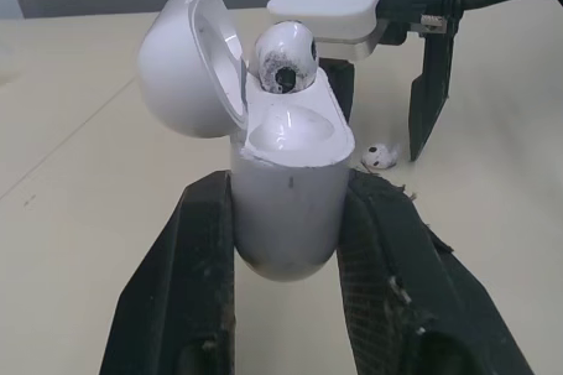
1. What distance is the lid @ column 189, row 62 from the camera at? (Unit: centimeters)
Roughly 7.3 centimeters from the viewpoint.
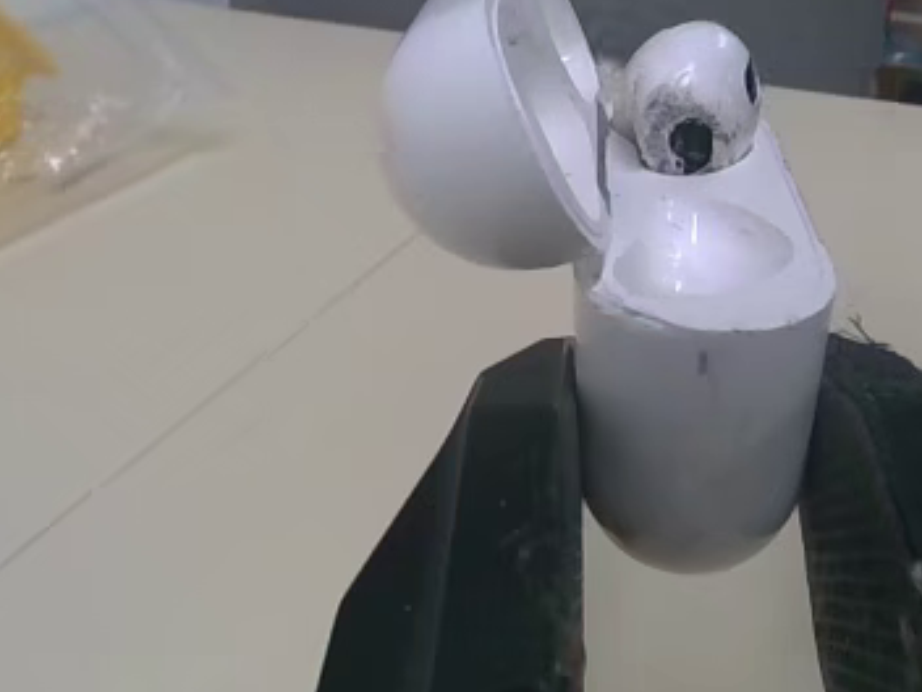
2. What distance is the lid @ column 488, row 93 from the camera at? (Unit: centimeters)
Roughly 7.3 centimeters from the viewpoint.
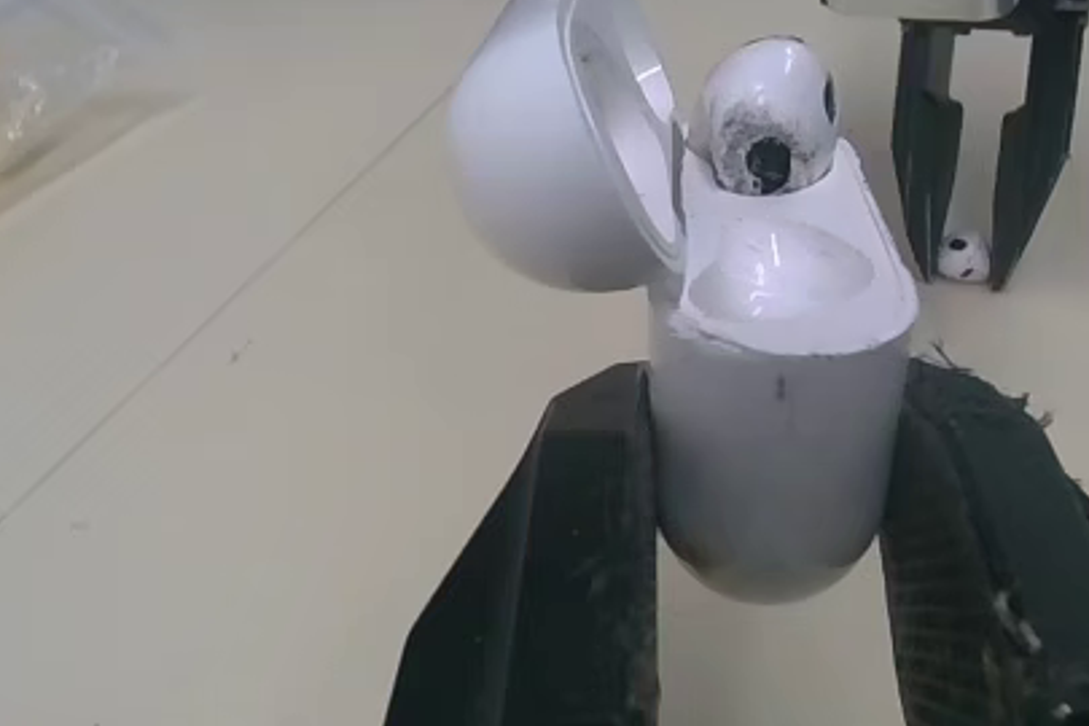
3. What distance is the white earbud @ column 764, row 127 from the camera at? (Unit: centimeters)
Roughly 8.4 centimeters from the viewpoint.
